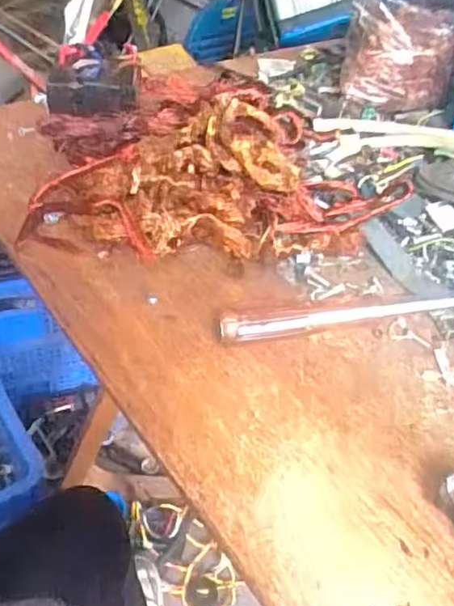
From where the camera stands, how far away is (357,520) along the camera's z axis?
33.6 cm

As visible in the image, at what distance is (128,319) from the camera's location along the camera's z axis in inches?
17.38

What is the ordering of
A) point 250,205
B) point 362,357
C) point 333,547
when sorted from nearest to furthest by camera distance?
point 333,547
point 362,357
point 250,205

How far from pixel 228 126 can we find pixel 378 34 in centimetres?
24.6

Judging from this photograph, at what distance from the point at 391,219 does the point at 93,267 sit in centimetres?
25.6

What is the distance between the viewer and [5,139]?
0.623 m

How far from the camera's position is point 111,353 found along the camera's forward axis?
416 mm

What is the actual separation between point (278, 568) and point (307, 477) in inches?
2.23

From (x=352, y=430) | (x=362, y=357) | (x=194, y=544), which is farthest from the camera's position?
(x=194, y=544)

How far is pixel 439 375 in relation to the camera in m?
0.417

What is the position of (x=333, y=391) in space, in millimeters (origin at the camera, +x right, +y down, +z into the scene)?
(68, 57, 404)

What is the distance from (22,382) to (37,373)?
0.109ft

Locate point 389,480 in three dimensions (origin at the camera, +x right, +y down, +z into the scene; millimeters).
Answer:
(92, 100, 356)

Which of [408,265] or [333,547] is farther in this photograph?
[408,265]

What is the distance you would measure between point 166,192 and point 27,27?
130.4 centimetres

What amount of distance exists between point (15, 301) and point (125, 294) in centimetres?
71.6

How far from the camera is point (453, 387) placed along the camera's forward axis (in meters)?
0.412

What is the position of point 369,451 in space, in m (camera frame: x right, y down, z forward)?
(0.083, 0.087, 0.369)

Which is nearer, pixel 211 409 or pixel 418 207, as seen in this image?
pixel 211 409

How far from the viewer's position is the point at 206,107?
0.514m

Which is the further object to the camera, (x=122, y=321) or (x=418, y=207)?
(x=418, y=207)

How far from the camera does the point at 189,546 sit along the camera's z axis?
3.426 ft

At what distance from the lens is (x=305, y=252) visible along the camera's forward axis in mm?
498
